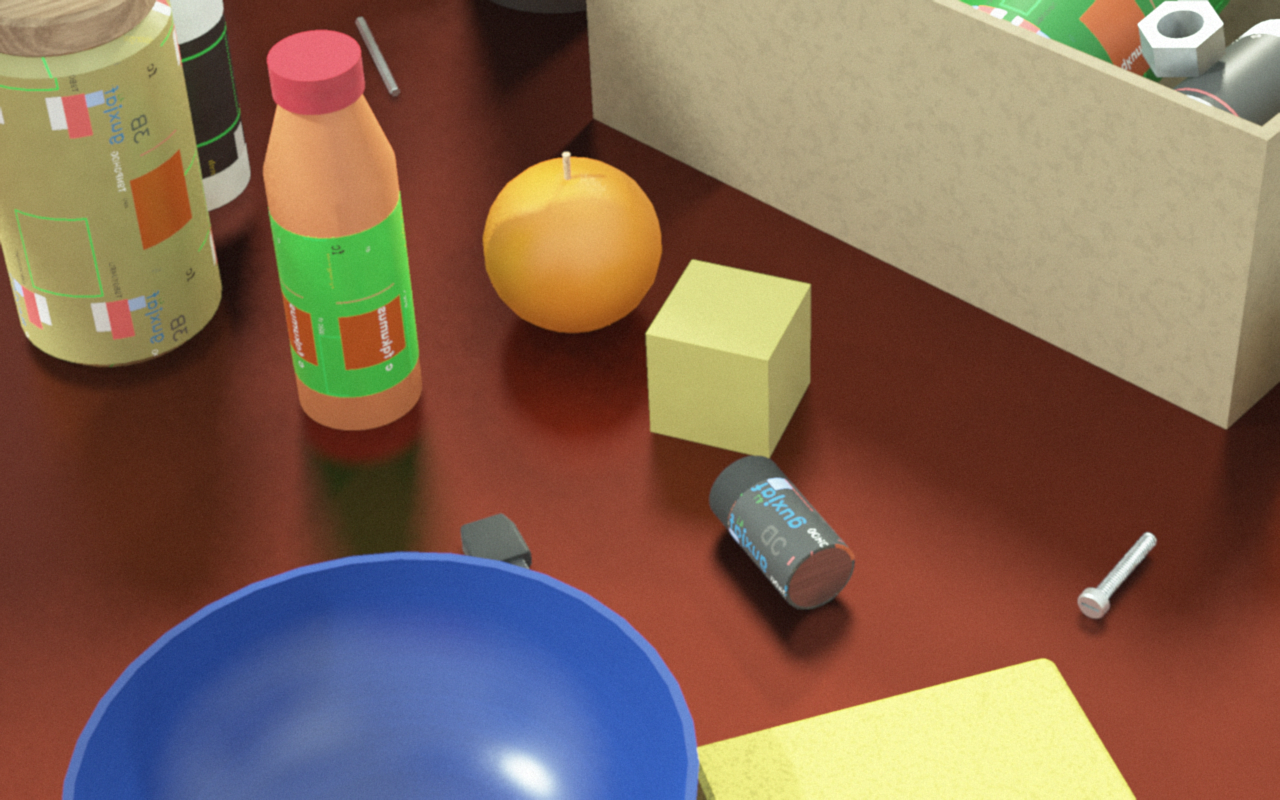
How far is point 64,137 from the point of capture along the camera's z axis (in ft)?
2.861

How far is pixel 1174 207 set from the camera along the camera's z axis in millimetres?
859

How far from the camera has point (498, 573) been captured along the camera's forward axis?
771mm

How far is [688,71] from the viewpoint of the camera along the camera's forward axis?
99.8 cm

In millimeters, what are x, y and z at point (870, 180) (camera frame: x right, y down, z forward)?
(85, -81, 957)

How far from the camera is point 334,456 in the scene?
0.901 m

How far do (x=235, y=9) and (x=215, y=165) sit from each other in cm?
14.7

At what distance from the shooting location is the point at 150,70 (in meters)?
0.876

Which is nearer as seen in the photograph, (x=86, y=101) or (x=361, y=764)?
(x=361, y=764)

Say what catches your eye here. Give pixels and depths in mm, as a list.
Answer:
- bolt (1100, 595): 822 mm
- battery (781, 532): 827 mm

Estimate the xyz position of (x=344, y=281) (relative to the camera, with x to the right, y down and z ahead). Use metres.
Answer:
(-0.099, -0.040, 0.869)

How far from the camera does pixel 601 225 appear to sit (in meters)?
0.911

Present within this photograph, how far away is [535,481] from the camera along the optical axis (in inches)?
34.93

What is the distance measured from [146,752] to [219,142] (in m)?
0.325

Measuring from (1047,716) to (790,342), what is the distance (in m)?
0.184

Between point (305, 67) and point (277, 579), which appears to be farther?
point (305, 67)

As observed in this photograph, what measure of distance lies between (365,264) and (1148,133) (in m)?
0.262

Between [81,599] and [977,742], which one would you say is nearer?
[977,742]
